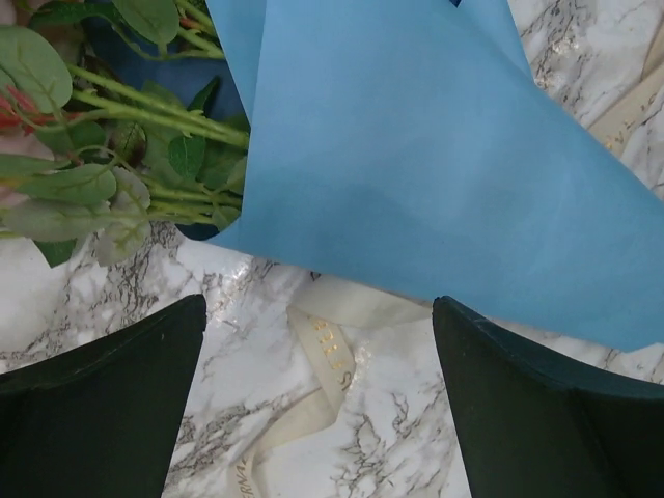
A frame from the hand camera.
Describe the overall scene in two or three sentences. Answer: A bundle of leafy green stems, partly wrapped in blue sheet material, lies on a white and grey marbled surface. A cream ribbon with gold-toned lettering trails across the surface beside and below the wrapping. Two dark gripper fingers reach in from the bottom corners.
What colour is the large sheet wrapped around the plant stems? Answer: Blue
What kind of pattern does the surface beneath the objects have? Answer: Marble-like veining
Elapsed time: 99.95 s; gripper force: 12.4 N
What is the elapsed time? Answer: 99.95 s
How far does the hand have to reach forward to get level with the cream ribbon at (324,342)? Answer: approximately 3.8cm
